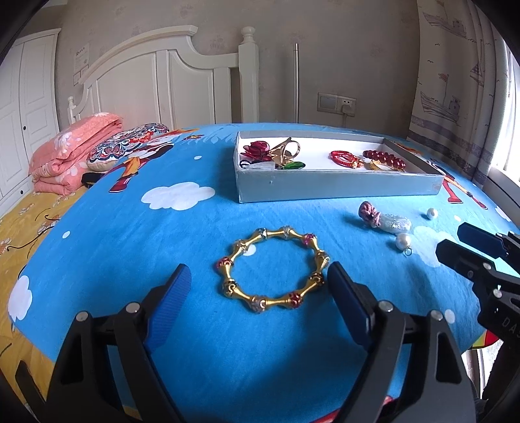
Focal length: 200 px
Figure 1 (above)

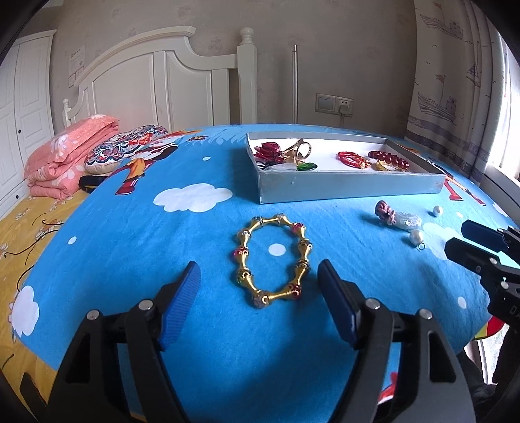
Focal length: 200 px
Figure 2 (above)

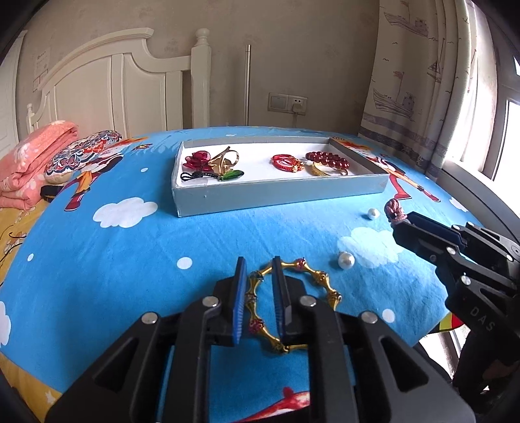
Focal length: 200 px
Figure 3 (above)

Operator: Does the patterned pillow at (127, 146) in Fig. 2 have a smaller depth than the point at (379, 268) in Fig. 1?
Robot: no
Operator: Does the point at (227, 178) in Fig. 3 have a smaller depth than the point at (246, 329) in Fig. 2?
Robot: no
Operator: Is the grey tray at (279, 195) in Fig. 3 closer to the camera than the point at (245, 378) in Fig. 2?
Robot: no
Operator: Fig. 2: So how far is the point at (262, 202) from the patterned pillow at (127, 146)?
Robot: ~0.601 m
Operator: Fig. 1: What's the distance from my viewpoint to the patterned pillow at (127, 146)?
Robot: ~0.544 m
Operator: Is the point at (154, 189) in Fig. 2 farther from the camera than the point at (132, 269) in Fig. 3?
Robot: yes
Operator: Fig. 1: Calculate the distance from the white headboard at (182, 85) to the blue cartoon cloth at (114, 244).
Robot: ~0.925 m
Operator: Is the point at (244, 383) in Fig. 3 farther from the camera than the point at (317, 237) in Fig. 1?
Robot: no
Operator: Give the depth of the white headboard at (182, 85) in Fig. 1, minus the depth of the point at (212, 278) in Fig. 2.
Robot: 0.640 m
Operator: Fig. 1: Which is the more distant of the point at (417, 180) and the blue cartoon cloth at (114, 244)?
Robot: the point at (417, 180)
